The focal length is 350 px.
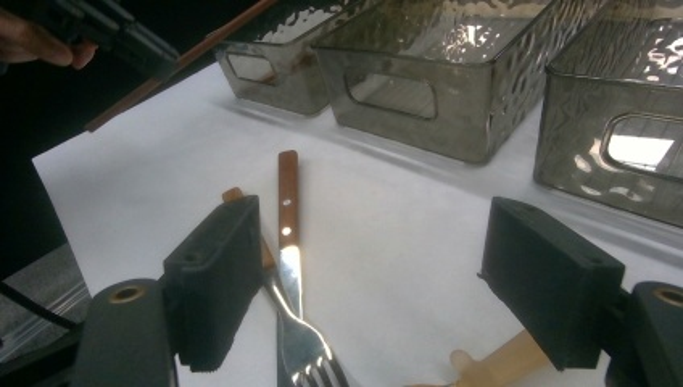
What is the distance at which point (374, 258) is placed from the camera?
0.21 m

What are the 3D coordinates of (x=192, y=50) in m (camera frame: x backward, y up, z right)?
(-0.299, 0.122, -0.127)

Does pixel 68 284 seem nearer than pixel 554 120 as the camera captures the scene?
No

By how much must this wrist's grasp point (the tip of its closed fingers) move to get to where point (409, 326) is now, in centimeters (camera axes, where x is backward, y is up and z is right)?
(-6.5, -6.1, 2.6)

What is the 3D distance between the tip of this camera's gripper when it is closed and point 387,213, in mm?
127

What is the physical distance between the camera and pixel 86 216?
32.4cm

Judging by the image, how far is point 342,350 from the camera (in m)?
0.18

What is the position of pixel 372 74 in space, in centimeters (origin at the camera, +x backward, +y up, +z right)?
(-26.5, 9.0, 2.4)

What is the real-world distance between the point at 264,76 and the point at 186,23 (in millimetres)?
531

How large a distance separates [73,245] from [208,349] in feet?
1.00

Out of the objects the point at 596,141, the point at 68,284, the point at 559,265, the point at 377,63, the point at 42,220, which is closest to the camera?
the point at 559,265

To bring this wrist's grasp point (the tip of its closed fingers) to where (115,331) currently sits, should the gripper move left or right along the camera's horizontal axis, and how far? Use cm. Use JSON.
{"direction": "left", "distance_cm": 4.4}

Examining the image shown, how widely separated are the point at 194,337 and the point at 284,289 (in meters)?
0.14

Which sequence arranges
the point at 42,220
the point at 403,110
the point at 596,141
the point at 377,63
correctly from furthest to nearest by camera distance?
the point at 42,220 > the point at 403,110 > the point at 377,63 > the point at 596,141

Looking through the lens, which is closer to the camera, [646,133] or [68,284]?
[646,133]

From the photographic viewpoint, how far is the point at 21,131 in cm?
84.5

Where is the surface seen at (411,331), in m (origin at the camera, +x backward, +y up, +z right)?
(-0.176, -0.069, 0.035)

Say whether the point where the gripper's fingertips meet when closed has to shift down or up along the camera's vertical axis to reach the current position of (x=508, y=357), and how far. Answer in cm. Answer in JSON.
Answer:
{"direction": "down", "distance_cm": 6.5}

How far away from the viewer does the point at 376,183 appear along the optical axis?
0.859 feet

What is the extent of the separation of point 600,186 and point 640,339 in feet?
0.55

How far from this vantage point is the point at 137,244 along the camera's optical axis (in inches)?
10.94

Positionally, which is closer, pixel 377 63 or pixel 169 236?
pixel 377 63

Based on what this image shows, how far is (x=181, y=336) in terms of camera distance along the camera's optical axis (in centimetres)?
6.6

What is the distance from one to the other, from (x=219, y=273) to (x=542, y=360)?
0.14 m

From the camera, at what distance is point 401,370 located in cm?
16.3

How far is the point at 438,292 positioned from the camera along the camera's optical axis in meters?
0.19

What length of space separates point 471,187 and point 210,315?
0.669 ft
